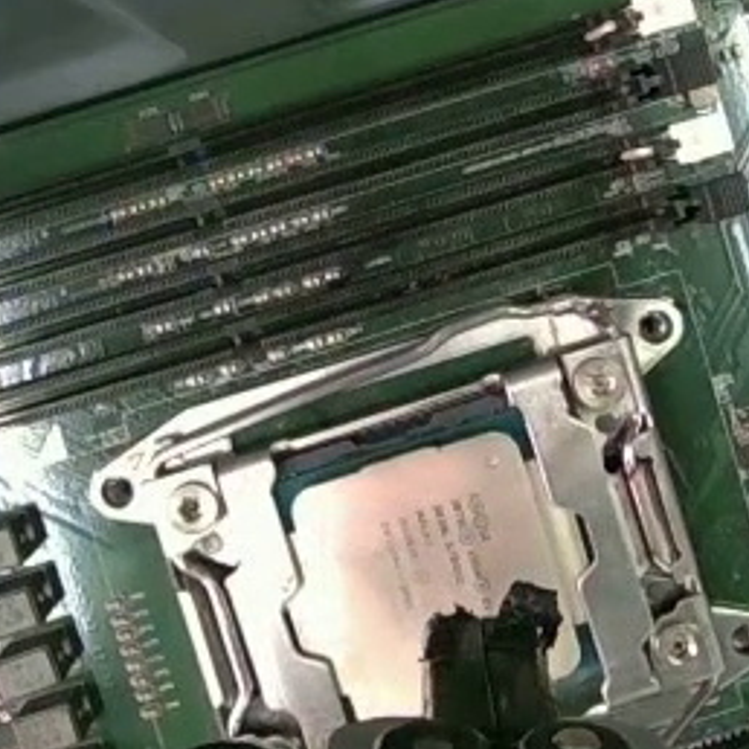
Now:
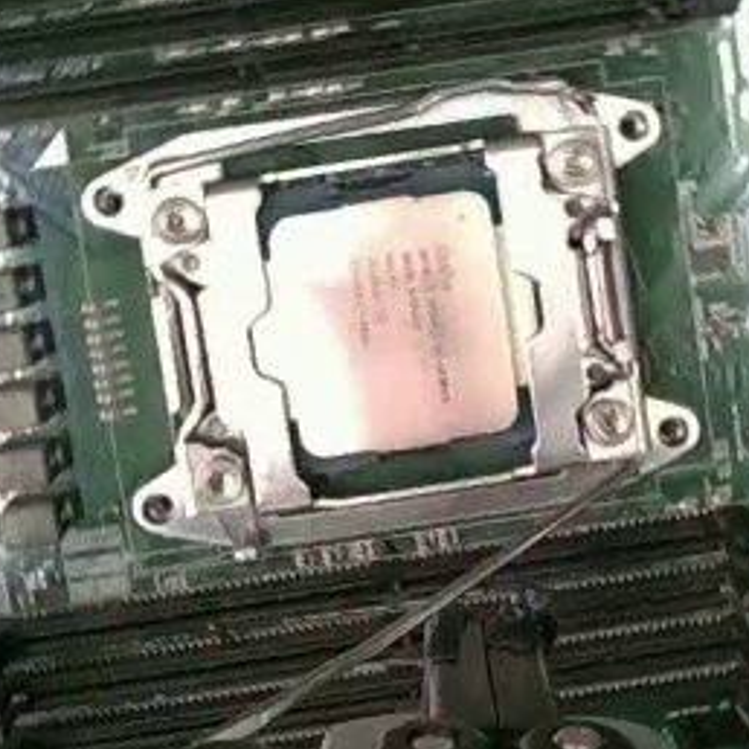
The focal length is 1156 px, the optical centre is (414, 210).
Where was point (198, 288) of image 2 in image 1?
[225, 570]
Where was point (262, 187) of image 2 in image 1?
[275, 456]
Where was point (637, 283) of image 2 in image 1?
[684, 491]
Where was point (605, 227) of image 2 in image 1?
[642, 443]
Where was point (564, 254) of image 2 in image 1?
[603, 478]
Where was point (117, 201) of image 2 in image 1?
[126, 491]
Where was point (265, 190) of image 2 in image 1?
[278, 459]
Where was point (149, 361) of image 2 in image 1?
[184, 653]
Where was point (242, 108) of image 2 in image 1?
[242, 373]
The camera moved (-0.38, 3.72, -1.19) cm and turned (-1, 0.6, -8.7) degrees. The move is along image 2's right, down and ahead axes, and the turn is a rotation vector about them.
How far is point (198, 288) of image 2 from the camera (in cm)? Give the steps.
In image 1: (225, 570)
Lens distortion: small
Without the rotation = (225, 570) rotated by (1, -0.6, 8.7) degrees = (163, 515)
Shift in y = 515 − 288 = 227 px
Pixels from centre = 515 − 210 = 305 px
Depth = (focal length × move down − pixels from centre × move ahead) / shift = (1156 × 3.72 − 305 × (-1.19)) / 227 = (4300.32 − (-362.95)) / 227 = 4663.27 / 227 = 20.5 cm
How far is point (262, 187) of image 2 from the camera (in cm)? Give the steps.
In image 1: (275, 456)
Lens distortion: small
Without the rotation = (275, 456) rotated by (1, -0.6, 8.7) degrees = (229, 411)
Shift in y = 411 − 187 = 224 px
Pixels from centre = 411 − 210 = 201 px
Depth = (focal length × move down − pixels from centre × move ahead) / shift = (1156 × 3.72 − 201 × (-1.19)) / 224 = (4300.32 − (-239.19)) / 224 = 4539.51 / 224 = 20.3 cm
